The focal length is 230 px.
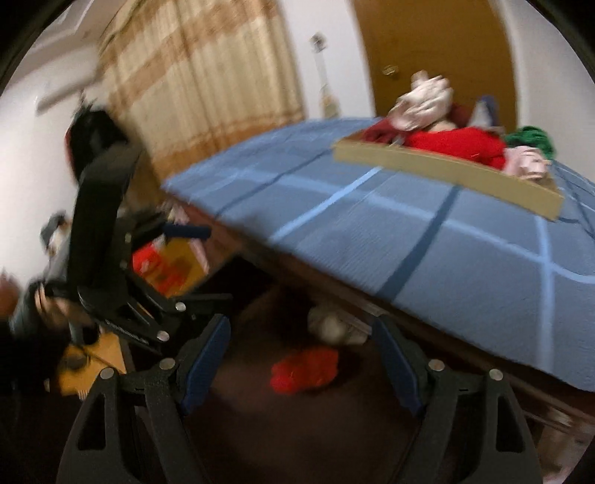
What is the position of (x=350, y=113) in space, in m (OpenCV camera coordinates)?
(0.299, -0.843, 1.142)

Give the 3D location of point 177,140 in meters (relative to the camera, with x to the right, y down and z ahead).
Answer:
(-1.072, -1.014, 1.609)

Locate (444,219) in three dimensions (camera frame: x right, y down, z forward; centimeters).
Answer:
(11.4, -2.9, 15.2)

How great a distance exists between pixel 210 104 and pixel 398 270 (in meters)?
1.746

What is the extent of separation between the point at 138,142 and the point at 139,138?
5.0 cm

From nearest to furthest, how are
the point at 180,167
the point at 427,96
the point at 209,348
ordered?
1. the point at 209,348
2. the point at 427,96
3. the point at 180,167

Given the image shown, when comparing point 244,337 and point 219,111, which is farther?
point 219,111

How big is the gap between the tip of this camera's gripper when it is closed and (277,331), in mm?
167

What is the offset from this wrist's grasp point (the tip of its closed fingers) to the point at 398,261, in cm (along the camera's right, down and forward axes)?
(5.9, -3.3, 0.2)

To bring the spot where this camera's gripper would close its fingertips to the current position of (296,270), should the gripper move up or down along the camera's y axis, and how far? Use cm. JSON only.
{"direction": "up", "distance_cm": 2.6}

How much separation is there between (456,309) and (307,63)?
147.7 centimetres

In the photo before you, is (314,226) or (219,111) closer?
(314,226)

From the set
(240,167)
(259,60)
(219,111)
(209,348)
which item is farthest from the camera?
(219,111)

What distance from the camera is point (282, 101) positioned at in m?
1.121

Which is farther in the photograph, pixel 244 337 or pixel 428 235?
pixel 244 337

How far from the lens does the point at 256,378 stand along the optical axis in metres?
0.233

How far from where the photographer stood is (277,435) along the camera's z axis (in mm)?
175

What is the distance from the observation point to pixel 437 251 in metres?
0.129

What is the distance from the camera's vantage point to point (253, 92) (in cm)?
115.3

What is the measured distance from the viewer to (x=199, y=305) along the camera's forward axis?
156mm

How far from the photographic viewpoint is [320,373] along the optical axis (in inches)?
8.60

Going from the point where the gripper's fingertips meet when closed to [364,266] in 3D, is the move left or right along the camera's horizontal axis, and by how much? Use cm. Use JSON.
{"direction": "right", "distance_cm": 3.8}

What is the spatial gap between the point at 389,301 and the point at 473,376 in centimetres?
6.1

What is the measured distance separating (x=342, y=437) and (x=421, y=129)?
1.256 feet

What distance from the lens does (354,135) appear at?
321 millimetres

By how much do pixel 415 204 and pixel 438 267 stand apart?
0.077 metres

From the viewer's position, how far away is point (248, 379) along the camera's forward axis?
9.27 inches
